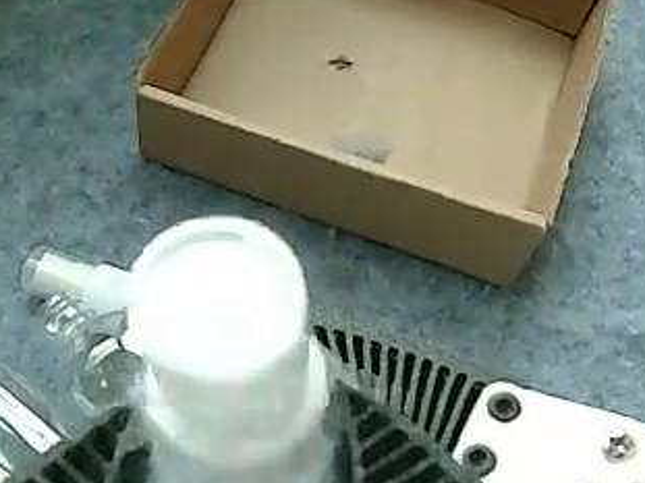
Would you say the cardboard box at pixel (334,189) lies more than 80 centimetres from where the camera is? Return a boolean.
false
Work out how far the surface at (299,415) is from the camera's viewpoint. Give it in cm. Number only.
11.7
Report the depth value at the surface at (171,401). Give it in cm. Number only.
11.0
